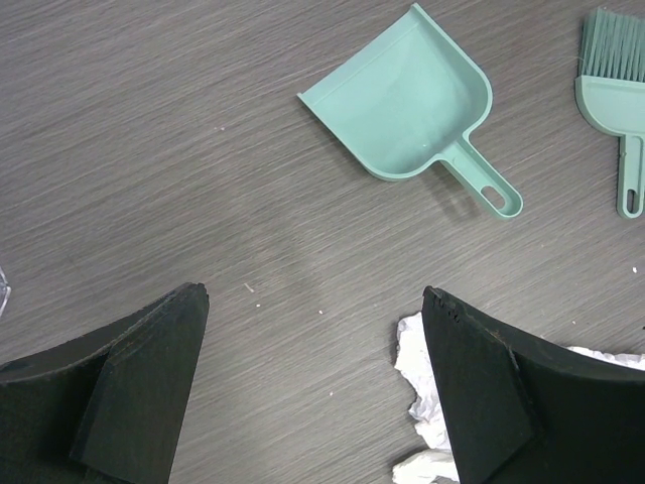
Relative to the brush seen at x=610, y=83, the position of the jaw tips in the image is lower.
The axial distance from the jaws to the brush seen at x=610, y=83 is 27.7 cm.
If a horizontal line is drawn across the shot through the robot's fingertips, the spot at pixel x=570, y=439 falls below it.
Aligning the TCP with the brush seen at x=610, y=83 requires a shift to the right.
